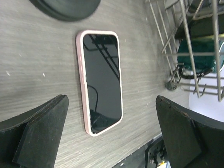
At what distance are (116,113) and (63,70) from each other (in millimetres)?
117

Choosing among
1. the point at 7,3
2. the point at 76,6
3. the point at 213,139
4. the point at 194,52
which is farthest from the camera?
the point at 194,52

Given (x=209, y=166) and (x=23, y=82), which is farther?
(x=23, y=82)

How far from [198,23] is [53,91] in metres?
0.304

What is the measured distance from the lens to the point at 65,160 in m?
0.204

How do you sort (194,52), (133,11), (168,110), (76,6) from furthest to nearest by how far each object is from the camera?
(194,52) → (133,11) → (76,6) → (168,110)

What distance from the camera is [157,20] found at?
1.173 ft

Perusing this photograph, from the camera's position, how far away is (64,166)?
0.671 feet

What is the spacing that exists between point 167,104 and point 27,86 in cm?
14.0

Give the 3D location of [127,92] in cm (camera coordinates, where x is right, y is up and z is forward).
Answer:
(2.9, -1.6, 29.4)

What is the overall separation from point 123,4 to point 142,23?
0.215ft

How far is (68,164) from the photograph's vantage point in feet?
0.684

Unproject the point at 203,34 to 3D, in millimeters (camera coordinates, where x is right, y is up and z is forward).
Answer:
(182, 97, 292)

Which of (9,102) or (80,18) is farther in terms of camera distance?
(80,18)

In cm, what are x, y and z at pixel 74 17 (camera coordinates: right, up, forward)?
(-4.5, 8.0, 18.1)

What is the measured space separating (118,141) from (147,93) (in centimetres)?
12.8

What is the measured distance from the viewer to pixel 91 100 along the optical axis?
215mm

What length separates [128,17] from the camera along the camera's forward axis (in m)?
0.277

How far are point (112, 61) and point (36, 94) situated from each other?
0.385 feet

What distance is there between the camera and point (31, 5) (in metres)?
0.156

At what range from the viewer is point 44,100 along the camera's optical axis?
17.6cm

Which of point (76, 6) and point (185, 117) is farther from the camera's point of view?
point (76, 6)

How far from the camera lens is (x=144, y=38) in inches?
12.68
